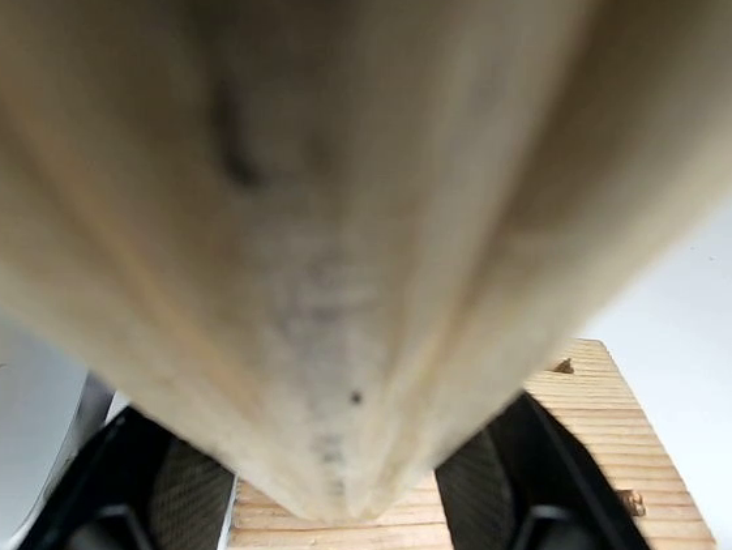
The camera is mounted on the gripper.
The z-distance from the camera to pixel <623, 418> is 19.6 centimeters.
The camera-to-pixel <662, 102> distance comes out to 5.7 centimeters.
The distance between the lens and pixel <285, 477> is 7.2 centimeters.
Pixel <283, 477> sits 7.2 centimeters from the camera.
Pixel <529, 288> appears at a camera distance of 6.5 centimeters.
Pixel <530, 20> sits 5.2 centimeters from the camera.
